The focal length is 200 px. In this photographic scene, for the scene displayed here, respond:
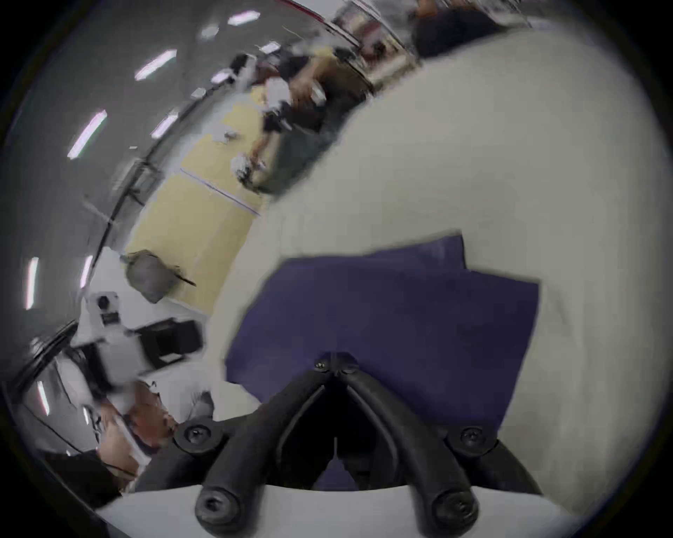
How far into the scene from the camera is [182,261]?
4.251ft

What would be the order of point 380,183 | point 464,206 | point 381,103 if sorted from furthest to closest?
point 381,103, point 380,183, point 464,206

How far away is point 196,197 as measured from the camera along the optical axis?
133.9 centimetres

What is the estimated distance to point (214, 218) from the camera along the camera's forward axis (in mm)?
1436

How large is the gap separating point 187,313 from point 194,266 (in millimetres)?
390

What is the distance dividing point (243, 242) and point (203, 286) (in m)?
0.506

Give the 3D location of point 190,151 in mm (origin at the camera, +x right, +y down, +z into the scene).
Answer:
(-1312, -1065, 1260)

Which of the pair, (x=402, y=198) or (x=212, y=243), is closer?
(x=402, y=198)

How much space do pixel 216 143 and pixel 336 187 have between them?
5.900 ft

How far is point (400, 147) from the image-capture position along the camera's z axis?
262 millimetres

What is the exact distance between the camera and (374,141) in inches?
13.69

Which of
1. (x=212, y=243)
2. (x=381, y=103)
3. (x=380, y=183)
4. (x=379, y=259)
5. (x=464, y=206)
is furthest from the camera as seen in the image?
(x=212, y=243)

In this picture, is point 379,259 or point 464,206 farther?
point 379,259

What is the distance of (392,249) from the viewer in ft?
0.616

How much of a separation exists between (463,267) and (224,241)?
1724 millimetres

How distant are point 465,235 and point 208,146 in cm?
207.1

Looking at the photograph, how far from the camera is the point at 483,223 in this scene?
0.402 ft

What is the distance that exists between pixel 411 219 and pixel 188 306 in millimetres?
1754

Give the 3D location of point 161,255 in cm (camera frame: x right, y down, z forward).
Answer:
(-140.7, -11.7, 119.3)

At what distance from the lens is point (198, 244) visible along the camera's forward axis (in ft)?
4.500

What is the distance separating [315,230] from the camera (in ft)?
1.181

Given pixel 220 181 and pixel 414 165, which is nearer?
pixel 414 165

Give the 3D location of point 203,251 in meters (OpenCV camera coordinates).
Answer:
(-1.090, -0.150, 1.396)
